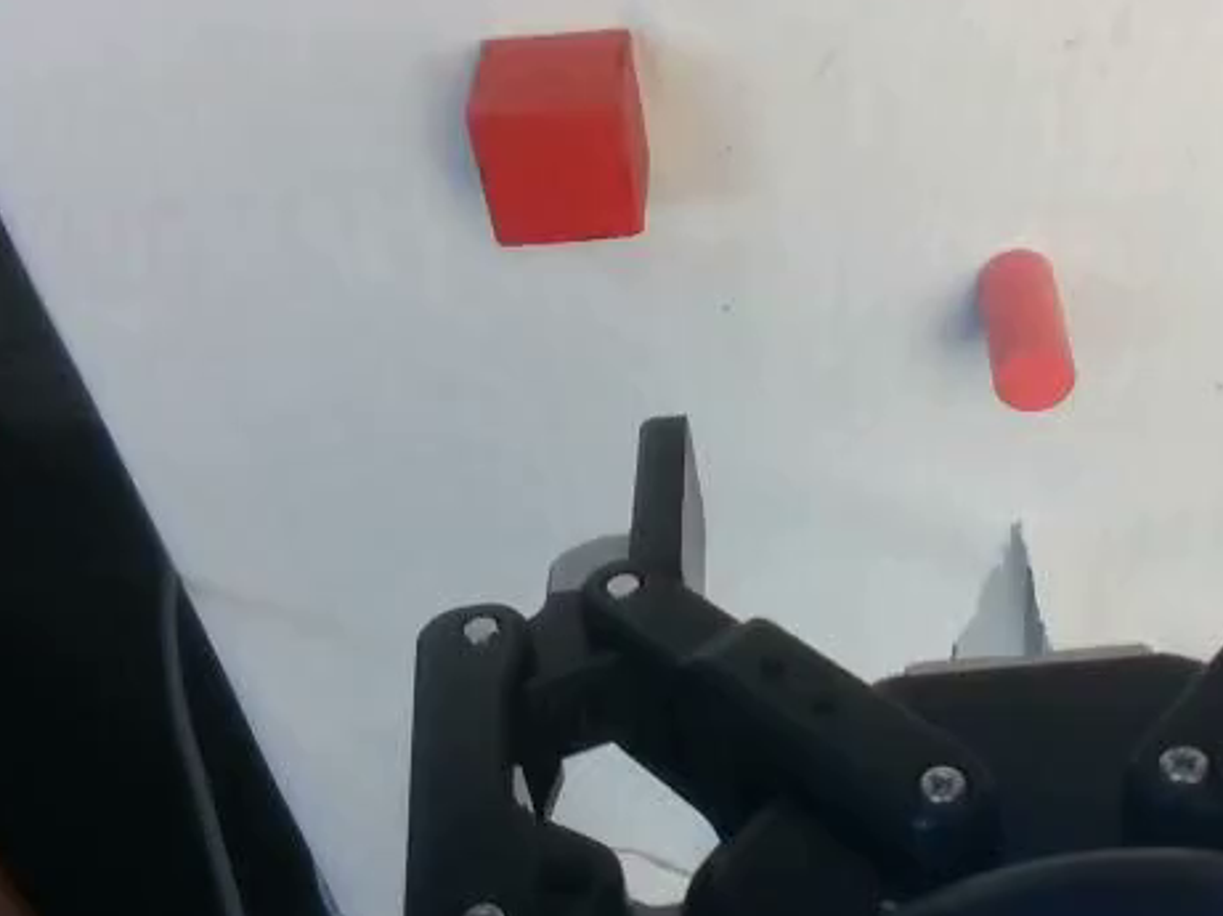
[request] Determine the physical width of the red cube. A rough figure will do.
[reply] I'd put it at 56 millimetres.
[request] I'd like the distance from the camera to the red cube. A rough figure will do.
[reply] Roughly 509 millimetres from the viewpoint.
